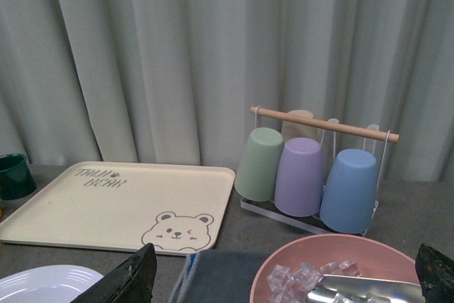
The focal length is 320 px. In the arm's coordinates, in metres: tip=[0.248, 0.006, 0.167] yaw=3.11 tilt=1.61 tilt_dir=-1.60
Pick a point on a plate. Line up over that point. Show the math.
Plate: pixel (33, 294)
Where the gripper would land: below the picture
Gap right in the picture ≈ -0.305 m
Gap up in the picture ≈ 0.214 m
Picture right, in the arm's axes = (cos(yaw), sin(yaw)) = (cos(3.11), sin(3.11)) = (-1.000, 0.032)
Picture up, in the arm's axes = (-sin(yaw), cos(yaw)) = (-0.032, -1.000)
Move = gap right × picture right + gap up × picture up = -0.305 × (-1.000, 0.032) + 0.214 × (-0.032, -1.000) = (0.298, -0.224) m
New position = tip + move = (0.248, 0.006) + (0.298, -0.224) = (0.546, -0.218) m
Distance to move = √(0.298² + (-0.224)²) = 0.373 m
Lined up already (within 0.02 m)? 0.373 ≥ 0.02, so no
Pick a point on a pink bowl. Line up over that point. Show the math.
Pink bowl: pixel (377, 260)
Where the gripper would land: below the picture
Gap right in the picture ≈ 0.135 m
Gap up in the picture ≈ 0.215 m
Picture right, in the arm's axes = (cos(yaw), sin(yaw)) = (cos(3.11), sin(3.11)) = (-1.000, 0.032)
Picture up, in the arm's axes = (-sin(yaw), cos(yaw)) = (-0.032, -1.000)
Move = gap right × picture right + gap up × picture up = 0.135 × (-1.000, 0.032) + 0.215 × (-0.032, -1.000) = (-0.142, -0.211) m
New position = tip + move = (0.248, 0.006) + (-0.142, -0.211) = (0.106, -0.205) m
Distance to move = √((-0.142)² + (-0.211)²) = 0.254 m
Lined up already (within 0.02 m)? 0.254 ≥ 0.02, so no
